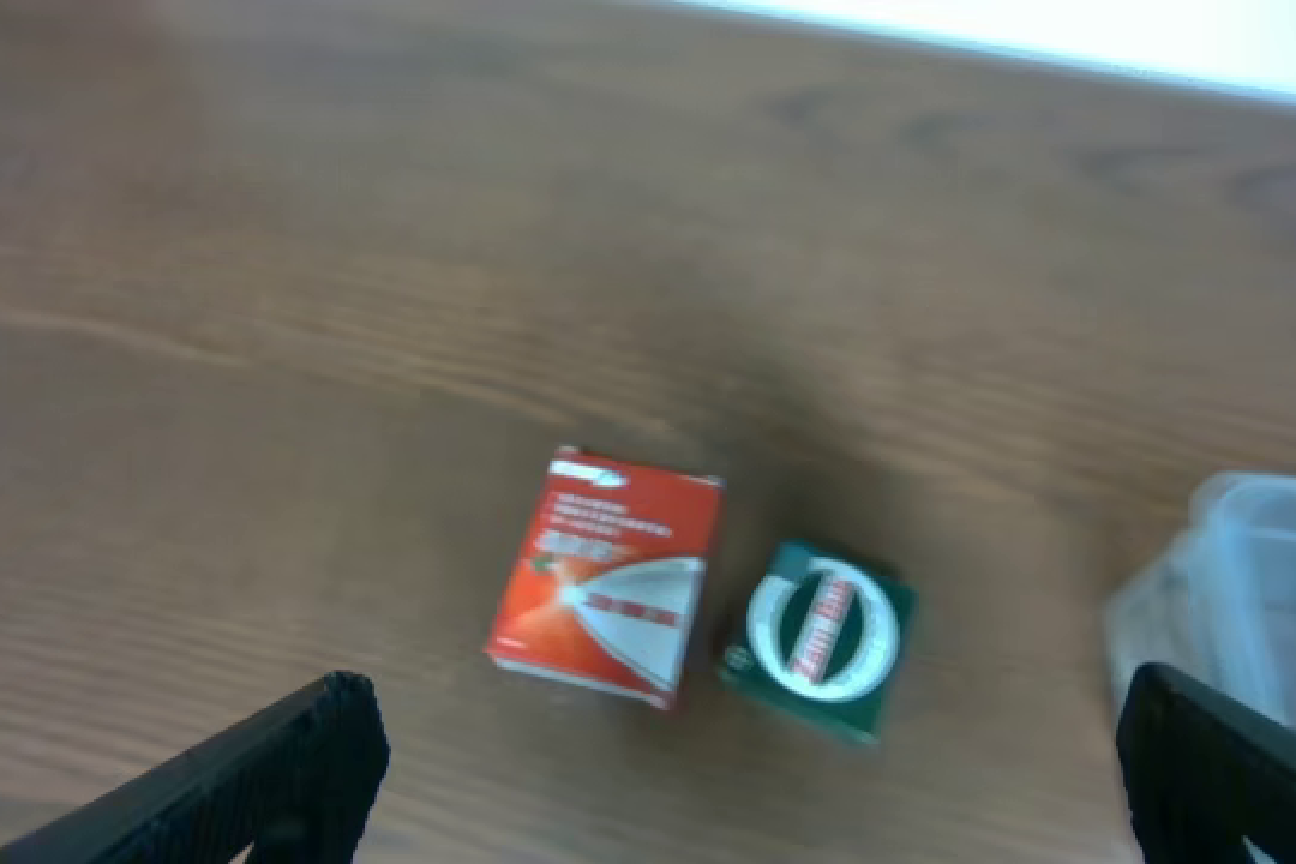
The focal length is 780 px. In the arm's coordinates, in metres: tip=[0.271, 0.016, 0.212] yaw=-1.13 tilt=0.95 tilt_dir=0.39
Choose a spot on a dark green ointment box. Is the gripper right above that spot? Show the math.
Dark green ointment box: pixel (810, 658)
Going straight down, the gripper lands at: (682, 804)
Offset right in the image ≈ 0.046 m
Offset up in the image ≈ 0.050 m
Image right, in the arm's axes = (cos(yaw), sin(yaw)) = (cos(-1.13), sin(-1.13)) = (0.427, -0.904)
Image up, in the arm's axes = (-sin(yaw), cos(yaw)) = (0.904, 0.427)
Move = offset right × image right + offset up × image up = 0.046 × (0.427, -0.904) + 0.050 × (0.904, 0.427) = (0.065, -0.020) m
Goal = tip + move = (0.271, 0.016) + (0.065, -0.020) = (0.336, -0.004) m
Length of the move = √(0.065² + (-0.020)²) = 0.068 m
Lined up (within 0.02 m)? 0.068 ≥ 0.02, so no
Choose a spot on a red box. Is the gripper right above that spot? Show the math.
Red box: pixel (591, 627)
Going straight down, the gripper lands at: (682, 804)
Offset right in the image ≈ -0.037 m
Offset up in the image ≈ 0.060 m
Image right, in the arm's axes = (cos(yaw), sin(yaw)) = (cos(-1.13), sin(-1.13)) = (0.427, -0.904)
Image up, in the arm's axes = (-sin(yaw), cos(yaw)) = (0.904, 0.427)
Move = offset right × image right + offset up × image up = -0.037 × (0.427, -0.904) + 0.060 × (0.904, 0.427) = (0.038, 0.059) m
Goal = tip + move = (0.271, 0.016) + (0.038, 0.059) = (0.309, 0.075) m
Length of the move = √(0.038² + 0.059²) = 0.070 m
Lined up (within 0.02 m)? 0.070 ≥ 0.02, so no
